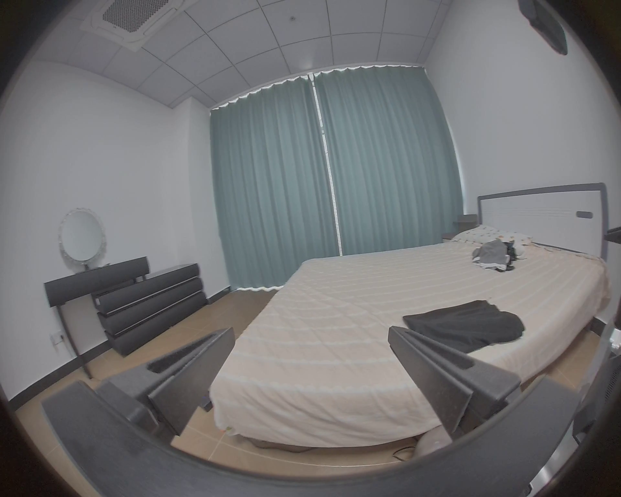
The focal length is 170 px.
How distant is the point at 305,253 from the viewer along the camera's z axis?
2100mm

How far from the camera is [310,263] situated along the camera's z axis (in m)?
1.573

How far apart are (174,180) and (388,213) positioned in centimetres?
261.6

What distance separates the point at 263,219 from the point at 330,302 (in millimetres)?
1673

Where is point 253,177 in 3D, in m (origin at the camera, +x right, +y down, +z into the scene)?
(-0.745, -0.937, 2.037)

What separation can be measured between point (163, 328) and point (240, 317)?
0.817 meters

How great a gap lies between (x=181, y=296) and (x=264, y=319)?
1.573 meters

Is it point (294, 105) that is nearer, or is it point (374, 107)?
point (374, 107)

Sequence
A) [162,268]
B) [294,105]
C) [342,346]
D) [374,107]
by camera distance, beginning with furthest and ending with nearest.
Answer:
[294,105], [374,107], [162,268], [342,346]

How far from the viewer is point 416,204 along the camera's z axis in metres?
1.769

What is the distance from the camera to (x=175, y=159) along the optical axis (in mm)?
1571

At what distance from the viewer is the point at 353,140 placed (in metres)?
1.766

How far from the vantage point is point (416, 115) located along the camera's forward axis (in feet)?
5.075

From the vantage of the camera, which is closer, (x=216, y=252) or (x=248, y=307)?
(x=248, y=307)

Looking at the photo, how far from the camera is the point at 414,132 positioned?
1605 millimetres

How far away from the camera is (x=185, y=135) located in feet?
5.284

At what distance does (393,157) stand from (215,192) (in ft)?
7.872

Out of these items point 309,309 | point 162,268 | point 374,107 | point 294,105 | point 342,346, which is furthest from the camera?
point 294,105

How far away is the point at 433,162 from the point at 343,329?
223.9cm

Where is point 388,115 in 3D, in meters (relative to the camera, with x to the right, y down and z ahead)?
(0.979, -1.655, 1.622)

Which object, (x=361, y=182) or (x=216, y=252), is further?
(x=216, y=252)

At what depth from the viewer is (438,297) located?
553mm

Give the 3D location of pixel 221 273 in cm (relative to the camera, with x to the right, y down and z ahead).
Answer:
(-125.1, 34.4, 219.7)
